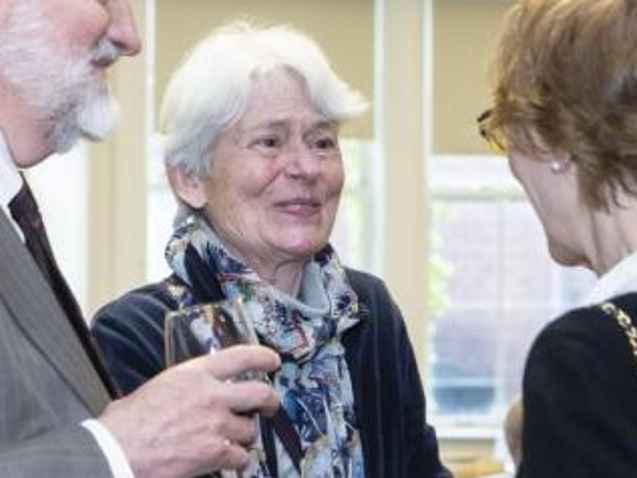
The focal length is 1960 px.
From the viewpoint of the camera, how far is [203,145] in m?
2.82

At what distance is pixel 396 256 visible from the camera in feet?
39.7

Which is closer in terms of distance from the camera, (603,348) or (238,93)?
(603,348)

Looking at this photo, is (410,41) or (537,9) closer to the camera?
(537,9)

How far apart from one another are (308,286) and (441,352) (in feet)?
32.4

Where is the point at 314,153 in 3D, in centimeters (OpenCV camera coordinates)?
(-1, -12, 283)

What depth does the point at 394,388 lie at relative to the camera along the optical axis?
278cm

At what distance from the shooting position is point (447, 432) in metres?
12.5

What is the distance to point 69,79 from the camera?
199cm

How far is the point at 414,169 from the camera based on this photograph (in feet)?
39.8

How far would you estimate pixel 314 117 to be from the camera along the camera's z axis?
2848mm

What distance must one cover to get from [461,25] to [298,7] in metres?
1.02

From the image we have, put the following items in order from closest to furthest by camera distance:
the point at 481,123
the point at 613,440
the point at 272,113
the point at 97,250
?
the point at 613,440 → the point at 481,123 → the point at 272,113 → the point at 97,250

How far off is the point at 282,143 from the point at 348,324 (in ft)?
0.92

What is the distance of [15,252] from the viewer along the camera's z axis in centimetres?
190

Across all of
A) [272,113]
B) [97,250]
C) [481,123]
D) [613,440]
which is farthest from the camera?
[97,250]

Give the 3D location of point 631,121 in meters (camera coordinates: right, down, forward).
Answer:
(0.28, -0.10, 1.71)

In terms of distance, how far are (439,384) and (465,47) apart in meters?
2.17

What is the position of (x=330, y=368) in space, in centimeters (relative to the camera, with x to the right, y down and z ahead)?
(2, 18, 271)

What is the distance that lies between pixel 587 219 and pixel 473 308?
35.8 ft

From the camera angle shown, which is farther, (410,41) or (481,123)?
(410,41)

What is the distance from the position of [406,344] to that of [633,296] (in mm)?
1227

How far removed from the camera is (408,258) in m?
12.1
